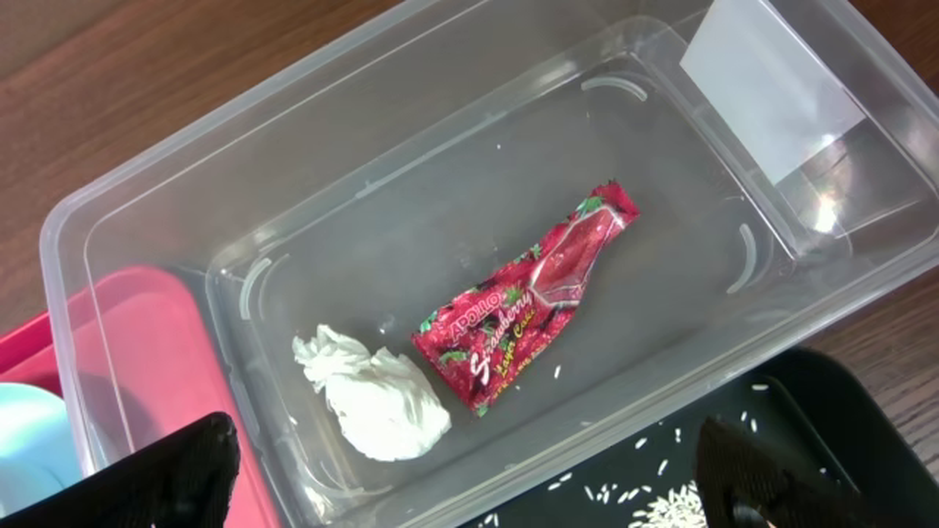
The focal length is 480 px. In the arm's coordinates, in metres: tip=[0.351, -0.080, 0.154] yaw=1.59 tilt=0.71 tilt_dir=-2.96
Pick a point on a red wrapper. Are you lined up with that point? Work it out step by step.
Red wrapper: pixel (480, 338)
Spot straight below the gripper: (507, 410)
Offset right in the image: about -0.013 m
Offset up in the image: about 0.036 m
Image right, in the arm's axes = (cos(yaw), sin(yaw)) = (cos(1.59), sin(1.59)) = (-0.019, 1.000)
Image up, in the arm's axes = (-sin(yaw), cos(yaw)) = (-1.000, -0.019)
Move = offset right * image right + offset up * image up = -0.013 * (-0.019, 1.000) + 0.036 * (-1.000, -0.019) = (-0.036, -0.014) m
Goal = tip + move = (0.351, -0.080) + (-0.036, -0.014) = (0.315, -0.094) m
Distance to move = sqrt((-0.036)^2 + (-0.014)^2) = 0.039 m
Lined up (within 0.02 m)? 0.039 >= 0.02, so no
